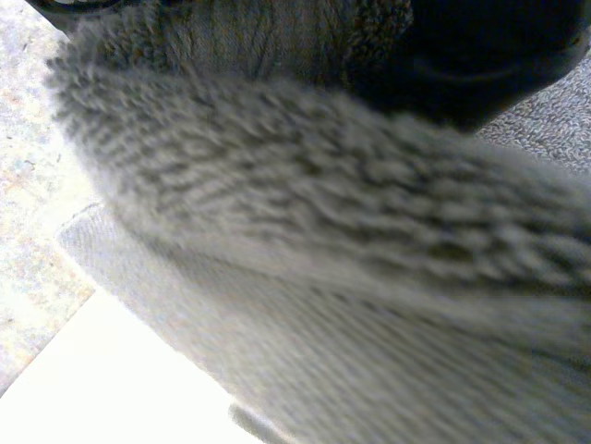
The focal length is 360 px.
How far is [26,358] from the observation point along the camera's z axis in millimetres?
483

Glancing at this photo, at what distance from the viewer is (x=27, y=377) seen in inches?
18.12

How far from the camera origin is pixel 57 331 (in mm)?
498

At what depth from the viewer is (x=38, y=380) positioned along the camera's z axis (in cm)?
43.7

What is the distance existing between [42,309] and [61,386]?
0.437 feet

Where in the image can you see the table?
[101,370]

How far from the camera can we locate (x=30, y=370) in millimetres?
470

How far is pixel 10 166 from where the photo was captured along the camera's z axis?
0.444m

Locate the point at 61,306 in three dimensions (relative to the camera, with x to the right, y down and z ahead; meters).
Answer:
(-0.325, 0.113, 0.497)

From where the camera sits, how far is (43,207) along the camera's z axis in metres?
0.470

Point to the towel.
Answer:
(306,241)

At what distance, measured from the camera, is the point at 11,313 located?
1.536ft

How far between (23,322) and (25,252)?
0.095m

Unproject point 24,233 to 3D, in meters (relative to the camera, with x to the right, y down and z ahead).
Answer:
(-0.350, 0.011, 0.462)

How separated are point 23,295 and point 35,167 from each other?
0.168 m
